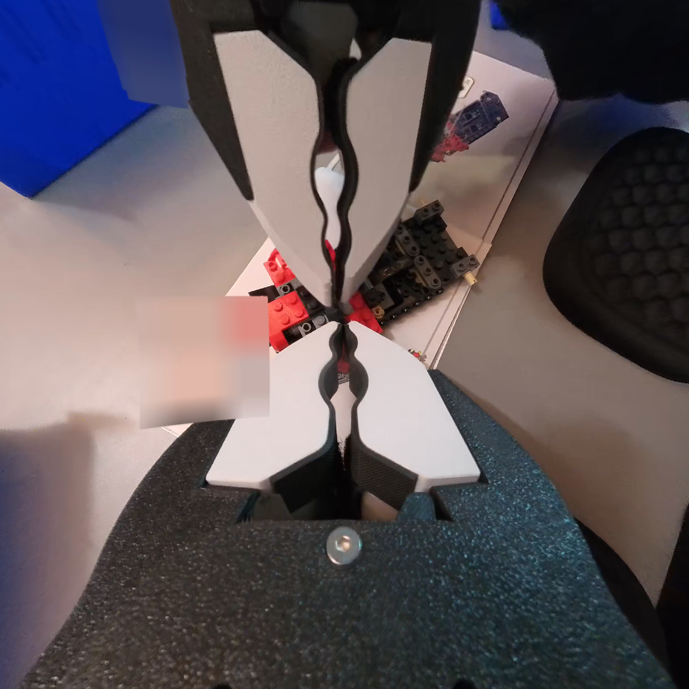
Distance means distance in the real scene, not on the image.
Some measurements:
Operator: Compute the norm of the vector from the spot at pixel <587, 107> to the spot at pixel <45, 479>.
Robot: 446 millimeters
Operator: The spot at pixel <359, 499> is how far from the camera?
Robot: 146 millimeters
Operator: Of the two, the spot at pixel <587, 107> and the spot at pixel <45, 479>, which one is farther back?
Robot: The spot at pixel <587, 107>
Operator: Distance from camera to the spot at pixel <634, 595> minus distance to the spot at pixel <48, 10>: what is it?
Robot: -26 millimeters
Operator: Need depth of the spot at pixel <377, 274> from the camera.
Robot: 175 millimeters
